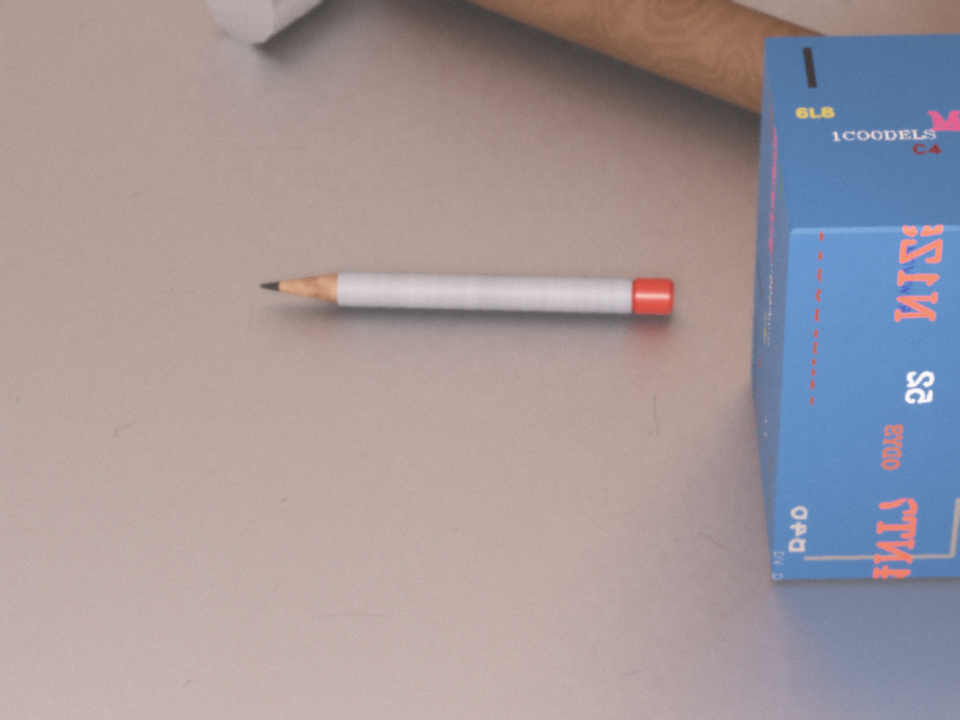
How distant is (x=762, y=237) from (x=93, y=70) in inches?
9.11

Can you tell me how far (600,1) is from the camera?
2.436ft

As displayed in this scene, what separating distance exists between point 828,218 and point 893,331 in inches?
1.15

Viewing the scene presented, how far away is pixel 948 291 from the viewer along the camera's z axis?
0.550 metres

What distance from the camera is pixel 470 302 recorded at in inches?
26.42

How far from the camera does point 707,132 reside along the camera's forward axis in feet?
2.397

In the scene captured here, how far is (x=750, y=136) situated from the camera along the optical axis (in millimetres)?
729

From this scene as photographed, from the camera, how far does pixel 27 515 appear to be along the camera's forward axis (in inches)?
24.56

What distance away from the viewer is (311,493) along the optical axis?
24.67 inches

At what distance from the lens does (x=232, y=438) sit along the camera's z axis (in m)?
0.642

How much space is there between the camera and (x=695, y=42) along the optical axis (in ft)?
2.387

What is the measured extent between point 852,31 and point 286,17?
0.155 metres

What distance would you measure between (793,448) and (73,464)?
16.8 centimetres

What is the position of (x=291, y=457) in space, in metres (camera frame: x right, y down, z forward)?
(-0.043, 0.022, 0.636)

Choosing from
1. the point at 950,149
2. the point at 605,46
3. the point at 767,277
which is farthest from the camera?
the point at 605,46

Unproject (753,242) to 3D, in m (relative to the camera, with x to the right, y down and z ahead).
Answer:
(0.068, -0.029, 0.694)

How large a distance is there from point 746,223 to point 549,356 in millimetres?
71

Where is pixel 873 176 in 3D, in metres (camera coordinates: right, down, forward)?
(0.078, -0.036, 0.554)

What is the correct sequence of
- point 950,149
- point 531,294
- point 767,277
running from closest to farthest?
point 950,149, point 767,277, point 531,294

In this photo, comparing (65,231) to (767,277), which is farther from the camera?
(65,231)

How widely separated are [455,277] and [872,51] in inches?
5.11

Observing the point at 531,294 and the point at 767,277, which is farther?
the point at 531,294

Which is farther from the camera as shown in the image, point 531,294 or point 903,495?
point 531,294
